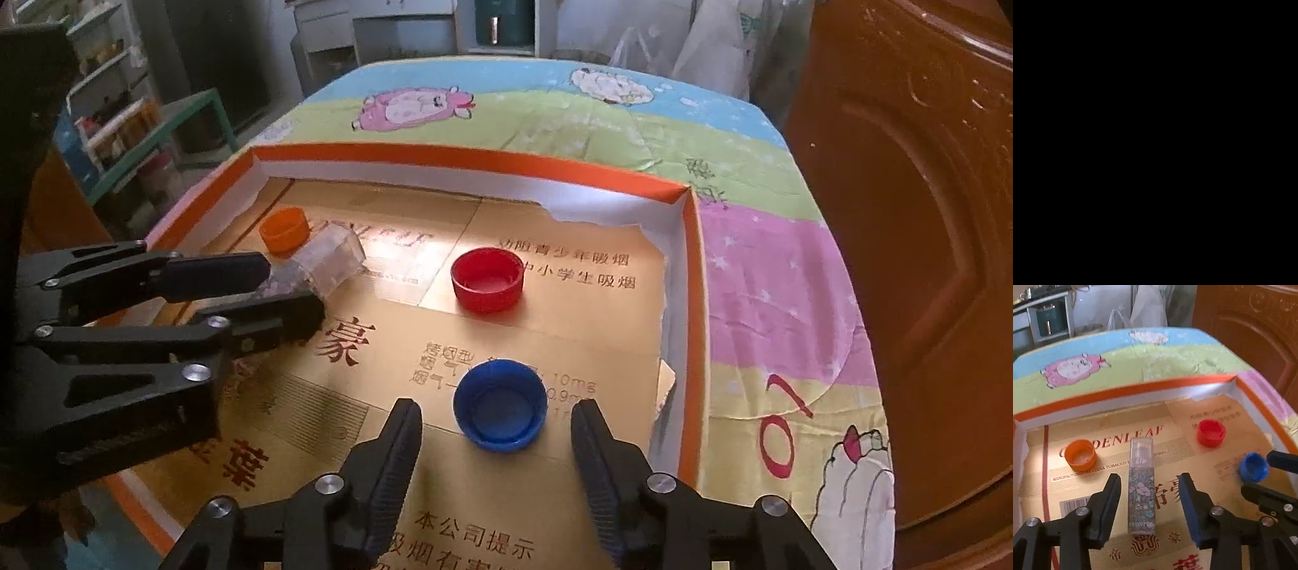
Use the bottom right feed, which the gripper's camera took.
Before I do anything, I need to know how wide the floral spray bottle at (1141, 487) is. (in centimetres) Answer: Probably around 2.0 centimetres.
I'm trying to tell which is farther from the camera, the orange cap at (1081, 451) or the floral spray bottle at (1141, 487). Answer: The orange cap is further away.
